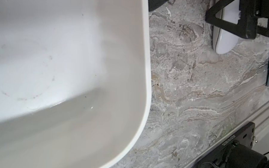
Who is nearer to the camera, the spot at pixel (159, 17) or the spot at pixel (198, 163)? spot at pixel (159, 17)
i need the depth for the spot at pixel (227, 163)
In inches, please. 15.5
How far is the spot at pixel (76, 1) from me, looking through this camera? In inches, please. 6.8
